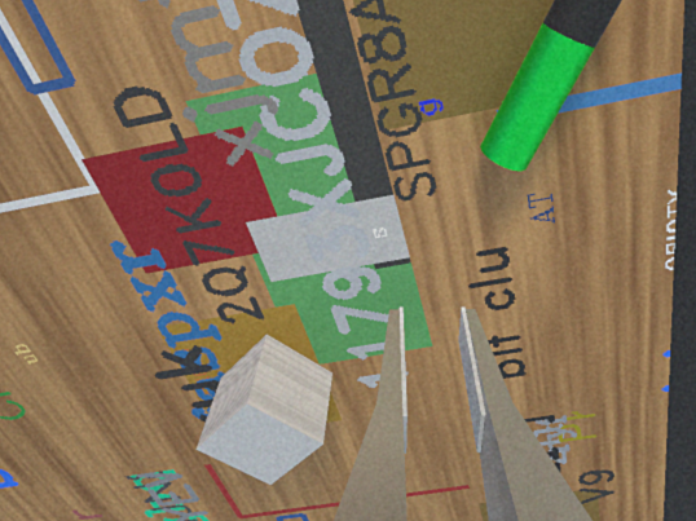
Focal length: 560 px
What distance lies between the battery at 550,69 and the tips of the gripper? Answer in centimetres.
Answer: about 6.7 centimetres
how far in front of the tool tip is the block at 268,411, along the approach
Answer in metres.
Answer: about 0.029 metres
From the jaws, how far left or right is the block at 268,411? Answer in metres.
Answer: 0.048 metres to the left
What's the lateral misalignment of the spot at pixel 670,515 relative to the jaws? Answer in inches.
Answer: 4.7 inches to the right
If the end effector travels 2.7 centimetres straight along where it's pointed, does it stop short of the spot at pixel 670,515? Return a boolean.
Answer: true
